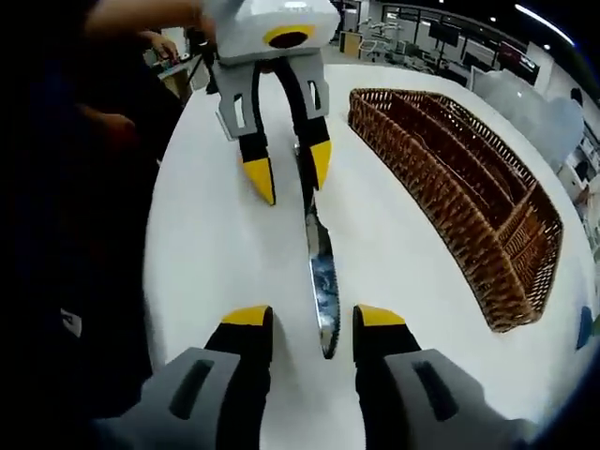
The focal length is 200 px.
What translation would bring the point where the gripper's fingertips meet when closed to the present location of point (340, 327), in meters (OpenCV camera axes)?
(0.010, 0.023, -0.003)

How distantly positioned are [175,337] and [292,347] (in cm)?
10.0

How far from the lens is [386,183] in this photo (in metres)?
0.199

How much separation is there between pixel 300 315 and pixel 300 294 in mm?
16

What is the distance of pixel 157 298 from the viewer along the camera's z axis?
129mm

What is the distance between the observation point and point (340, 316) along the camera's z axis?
0.423ft

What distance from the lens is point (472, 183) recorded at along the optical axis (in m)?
0.175

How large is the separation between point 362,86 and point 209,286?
0.474 m

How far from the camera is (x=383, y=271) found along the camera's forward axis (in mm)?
147

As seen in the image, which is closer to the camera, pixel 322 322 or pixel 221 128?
pixel 322 322

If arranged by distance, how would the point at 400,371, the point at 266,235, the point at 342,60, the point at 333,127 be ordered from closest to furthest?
the point at 400,371
the point at 266,235
the point at 333,127
the point at 342,60

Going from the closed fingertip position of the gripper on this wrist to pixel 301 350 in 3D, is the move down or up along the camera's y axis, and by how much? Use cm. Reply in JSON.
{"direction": "down", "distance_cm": 3.7}

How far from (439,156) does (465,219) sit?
0.422ft

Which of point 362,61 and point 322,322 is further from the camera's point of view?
point 362,61

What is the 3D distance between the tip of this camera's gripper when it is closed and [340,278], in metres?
0.023

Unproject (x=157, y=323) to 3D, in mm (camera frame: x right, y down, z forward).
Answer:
(-135, 94, 116)

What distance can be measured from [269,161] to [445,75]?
4.555 meters

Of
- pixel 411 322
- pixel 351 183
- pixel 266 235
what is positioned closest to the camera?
pixel 411 322

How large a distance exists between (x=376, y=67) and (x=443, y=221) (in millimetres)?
660

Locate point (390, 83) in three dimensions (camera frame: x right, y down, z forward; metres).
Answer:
(0.213, -0.360, 0.409)

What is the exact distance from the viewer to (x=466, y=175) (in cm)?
18.2

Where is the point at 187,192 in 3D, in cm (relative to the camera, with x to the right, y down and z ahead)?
(-14.4, -3.0, 19.7)

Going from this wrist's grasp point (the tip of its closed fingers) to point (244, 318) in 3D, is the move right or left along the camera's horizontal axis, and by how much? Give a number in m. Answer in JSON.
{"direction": "left", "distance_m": 0.045}

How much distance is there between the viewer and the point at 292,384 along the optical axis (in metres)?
0.100

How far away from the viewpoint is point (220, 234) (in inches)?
6.56

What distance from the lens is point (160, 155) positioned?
0.247 metres

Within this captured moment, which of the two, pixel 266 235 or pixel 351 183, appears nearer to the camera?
pixel 266 235
